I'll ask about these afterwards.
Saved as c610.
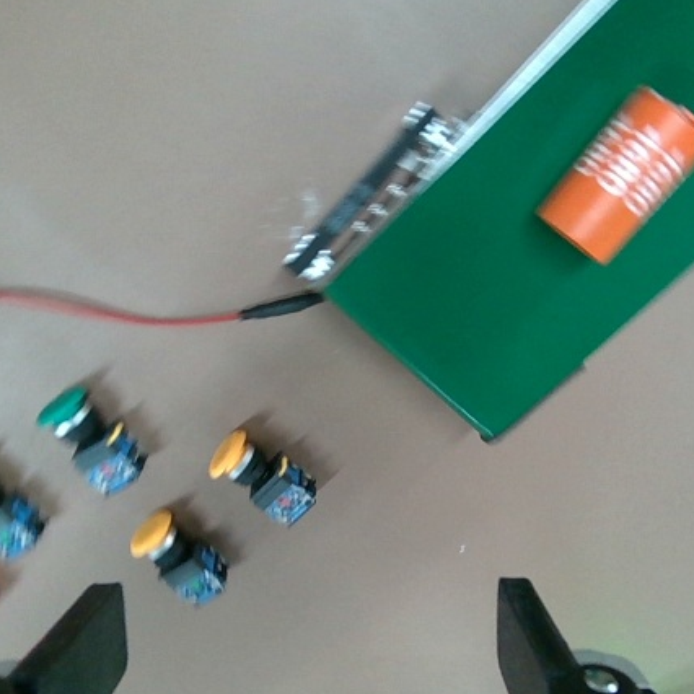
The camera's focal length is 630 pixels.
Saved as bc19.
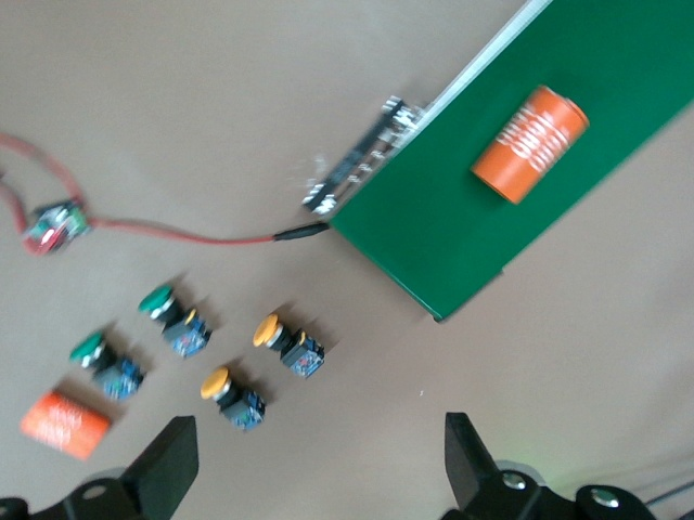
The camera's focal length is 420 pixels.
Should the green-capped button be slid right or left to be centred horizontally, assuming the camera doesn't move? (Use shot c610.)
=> Right.
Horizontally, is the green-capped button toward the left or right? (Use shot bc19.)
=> Left.
